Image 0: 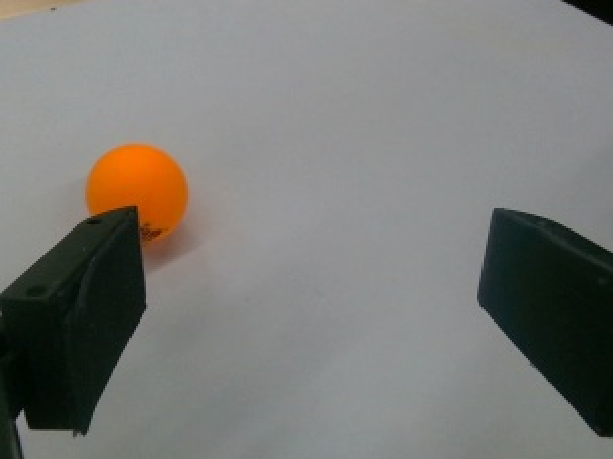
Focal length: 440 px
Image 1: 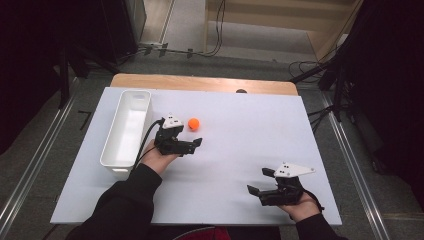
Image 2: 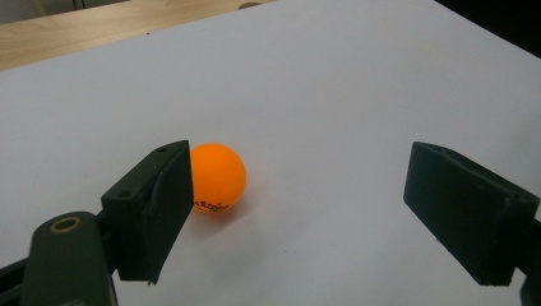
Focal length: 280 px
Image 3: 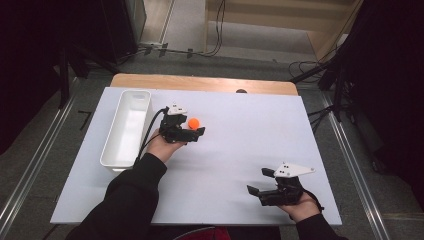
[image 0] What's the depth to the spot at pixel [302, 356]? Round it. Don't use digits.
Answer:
seventeen centimetres
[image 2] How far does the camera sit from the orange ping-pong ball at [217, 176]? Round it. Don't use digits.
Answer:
fifteen centimetres
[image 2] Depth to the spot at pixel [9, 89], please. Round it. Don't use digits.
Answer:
twenty centimetres
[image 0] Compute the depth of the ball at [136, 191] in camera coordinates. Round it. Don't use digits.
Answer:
sixteen centimetres
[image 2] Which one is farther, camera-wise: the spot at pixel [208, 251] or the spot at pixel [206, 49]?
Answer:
the spot at pixel [206, 49]
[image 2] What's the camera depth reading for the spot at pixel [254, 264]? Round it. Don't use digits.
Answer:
sixteen centimetres
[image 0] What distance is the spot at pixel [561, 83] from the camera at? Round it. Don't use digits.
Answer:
thirty-three centimetres
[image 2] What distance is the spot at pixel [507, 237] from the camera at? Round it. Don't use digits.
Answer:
seven centimetres
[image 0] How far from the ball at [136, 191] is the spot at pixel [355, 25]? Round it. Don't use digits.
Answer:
twenty-four centimetres
